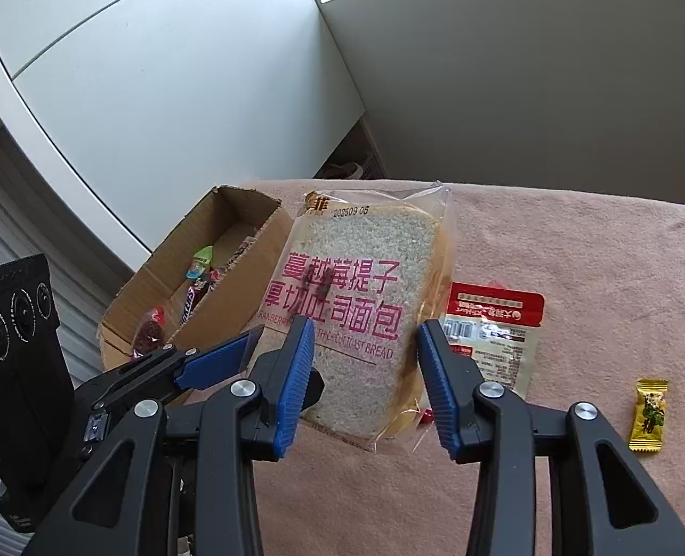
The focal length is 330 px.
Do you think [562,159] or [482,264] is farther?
[562,159]

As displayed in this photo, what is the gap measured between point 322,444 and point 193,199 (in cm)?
41.5

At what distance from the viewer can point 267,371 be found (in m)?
0.087

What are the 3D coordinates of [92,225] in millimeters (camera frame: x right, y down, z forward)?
(-333, -59, 338)

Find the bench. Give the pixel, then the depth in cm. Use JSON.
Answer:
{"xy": [626, 280], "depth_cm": 17.7}

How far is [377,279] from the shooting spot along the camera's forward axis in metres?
0.124

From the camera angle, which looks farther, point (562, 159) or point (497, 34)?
point (562, 159)

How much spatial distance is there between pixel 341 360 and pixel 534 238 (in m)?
0.204

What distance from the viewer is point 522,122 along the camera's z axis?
580 mm

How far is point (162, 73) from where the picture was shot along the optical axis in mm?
365

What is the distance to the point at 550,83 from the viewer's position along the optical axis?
46.9cm

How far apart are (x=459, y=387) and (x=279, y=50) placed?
663 mm

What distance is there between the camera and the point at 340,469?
19.9cm

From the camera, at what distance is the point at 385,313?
0.389 feet

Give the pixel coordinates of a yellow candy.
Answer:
[650, 413]

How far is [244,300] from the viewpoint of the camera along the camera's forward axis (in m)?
0.303

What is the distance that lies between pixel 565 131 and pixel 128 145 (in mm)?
815

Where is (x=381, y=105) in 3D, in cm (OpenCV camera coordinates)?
(9.6, -43.0, 73.4)

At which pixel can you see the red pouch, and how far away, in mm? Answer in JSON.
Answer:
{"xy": [493, 333], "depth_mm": 194}

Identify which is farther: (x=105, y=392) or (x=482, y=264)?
(x=482, y=264)
